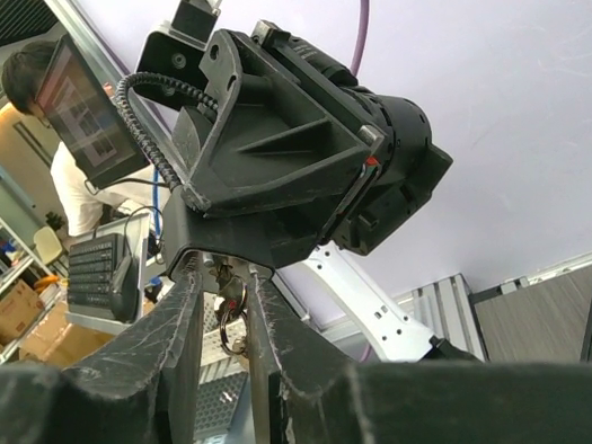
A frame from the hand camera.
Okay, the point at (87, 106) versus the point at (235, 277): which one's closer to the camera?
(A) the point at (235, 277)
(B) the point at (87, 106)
(A)

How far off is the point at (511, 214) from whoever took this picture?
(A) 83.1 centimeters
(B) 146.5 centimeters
(A)

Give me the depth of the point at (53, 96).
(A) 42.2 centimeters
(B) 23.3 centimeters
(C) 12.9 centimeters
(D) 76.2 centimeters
(D)

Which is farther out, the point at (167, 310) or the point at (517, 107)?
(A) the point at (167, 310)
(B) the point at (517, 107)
(B)

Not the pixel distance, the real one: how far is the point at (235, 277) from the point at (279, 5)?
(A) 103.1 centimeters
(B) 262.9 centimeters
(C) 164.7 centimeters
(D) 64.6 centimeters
(D)

